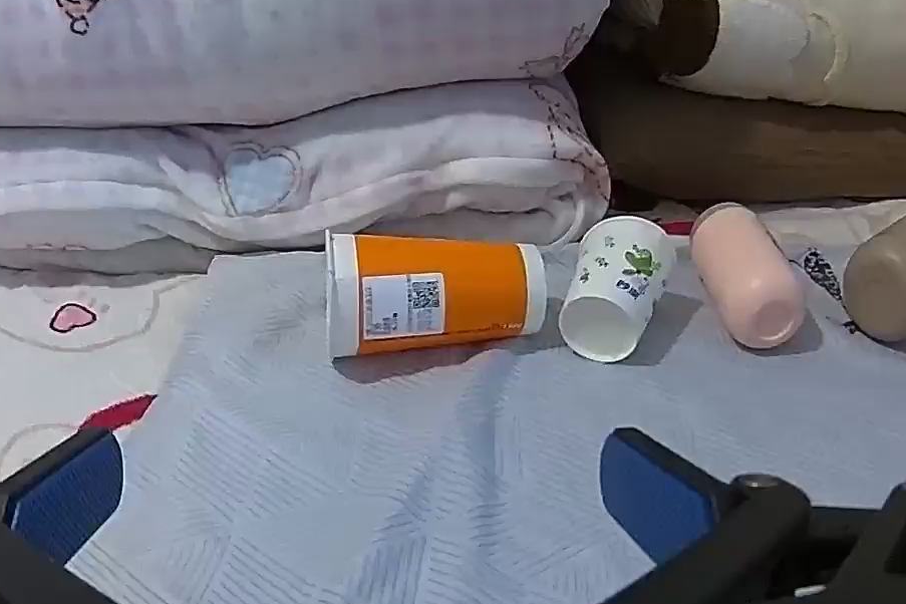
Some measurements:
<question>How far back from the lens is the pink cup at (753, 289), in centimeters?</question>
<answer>roughly 44 centimeters</answer>
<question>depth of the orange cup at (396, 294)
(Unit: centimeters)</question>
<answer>roughly 45 centimeters</answer>
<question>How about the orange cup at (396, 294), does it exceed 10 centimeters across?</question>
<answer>nope</answer>
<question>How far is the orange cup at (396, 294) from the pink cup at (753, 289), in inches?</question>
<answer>roughly 9 inches</answer>
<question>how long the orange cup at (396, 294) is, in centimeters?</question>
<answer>roughly 14 centimeters</answer>
